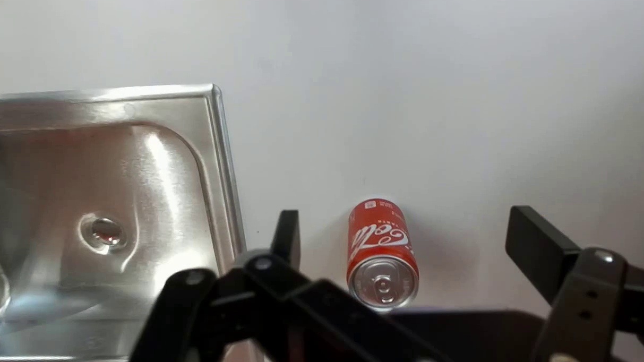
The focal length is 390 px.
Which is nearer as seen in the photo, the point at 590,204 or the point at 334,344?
the point at 334,344

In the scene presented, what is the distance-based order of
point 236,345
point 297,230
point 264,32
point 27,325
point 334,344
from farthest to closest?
point 27,325 > point 236,345 > point 264,32 > point 297,230 > point 334,344

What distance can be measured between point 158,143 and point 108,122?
6.4 centimetres

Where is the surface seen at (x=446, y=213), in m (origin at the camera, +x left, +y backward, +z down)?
(-0.126, -0.389, 0.033)

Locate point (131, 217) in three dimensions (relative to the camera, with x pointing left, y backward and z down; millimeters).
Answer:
(254, -524, 49)

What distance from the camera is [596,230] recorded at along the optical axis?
38.6 cm

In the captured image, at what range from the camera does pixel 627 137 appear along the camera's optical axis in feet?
1.140

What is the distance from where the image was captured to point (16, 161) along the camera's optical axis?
0.502 metres

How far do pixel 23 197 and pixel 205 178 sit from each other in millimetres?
311

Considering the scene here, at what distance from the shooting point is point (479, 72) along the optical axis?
0.334 meters

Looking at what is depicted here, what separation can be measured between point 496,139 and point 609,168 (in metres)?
0.112

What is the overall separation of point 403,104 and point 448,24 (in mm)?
74

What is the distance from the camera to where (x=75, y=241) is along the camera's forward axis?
55.8cm

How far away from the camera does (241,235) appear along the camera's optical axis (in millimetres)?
417

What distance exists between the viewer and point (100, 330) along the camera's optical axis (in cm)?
54.8

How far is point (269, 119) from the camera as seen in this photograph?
36.4cm

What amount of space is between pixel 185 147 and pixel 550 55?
359 mm

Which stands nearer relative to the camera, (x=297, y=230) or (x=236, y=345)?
(x=297, y=230)

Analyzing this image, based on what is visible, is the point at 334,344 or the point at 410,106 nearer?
the point at 334,344

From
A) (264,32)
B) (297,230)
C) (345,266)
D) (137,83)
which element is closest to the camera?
(297,230)

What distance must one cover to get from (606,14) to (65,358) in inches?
27.63

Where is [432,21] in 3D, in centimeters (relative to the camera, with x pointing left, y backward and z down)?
(-9.1, -32.0, -13.1)

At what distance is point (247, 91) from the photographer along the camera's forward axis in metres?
0.355
